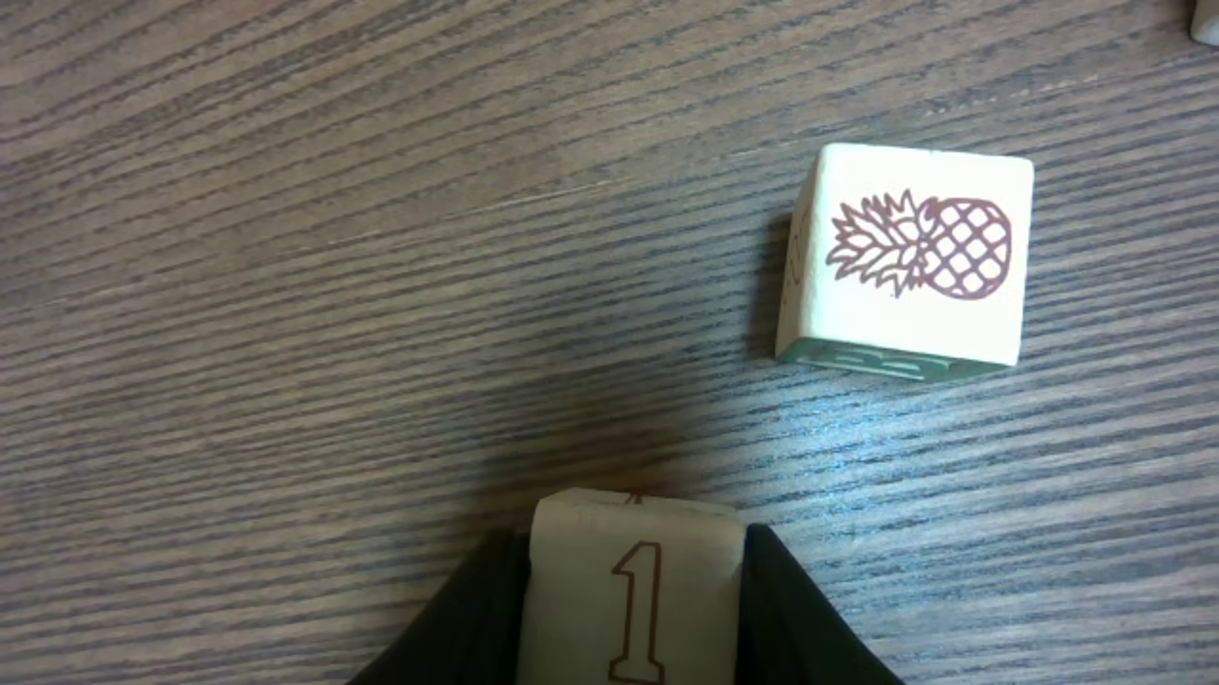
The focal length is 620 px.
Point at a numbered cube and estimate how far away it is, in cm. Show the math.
Location: (633, 596)
Edges: (529, 585), (738, 600)
Size in the image = √((738 - 529)² + (600 - 585)²) = 210 px
Actual size ≈ 2.8 cm
Depth = focal length × actual size / size in the image = 620 × 2.8 / 210 = 8.3 cm
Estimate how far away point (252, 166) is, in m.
0.143
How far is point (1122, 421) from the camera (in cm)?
10.8
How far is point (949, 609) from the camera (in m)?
0.107
